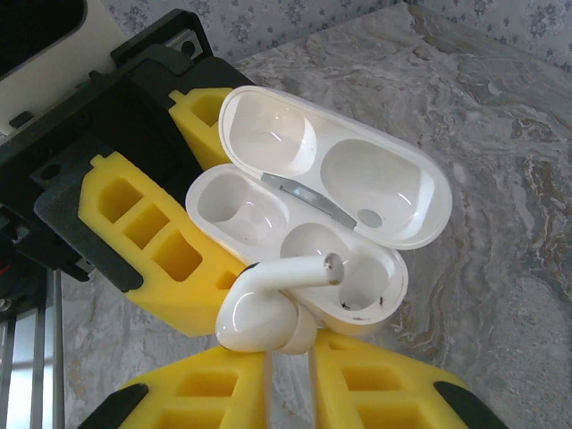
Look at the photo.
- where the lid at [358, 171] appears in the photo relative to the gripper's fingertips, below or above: Above
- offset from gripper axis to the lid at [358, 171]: Right: 0.6 inches, up: 1.8 inches
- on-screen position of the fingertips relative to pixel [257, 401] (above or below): Above
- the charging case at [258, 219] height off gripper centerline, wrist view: Up: 1.4 inches
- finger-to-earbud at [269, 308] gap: 1.2 inches
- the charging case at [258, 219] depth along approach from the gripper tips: 0.2 inches
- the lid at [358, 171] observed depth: 3.3 inches
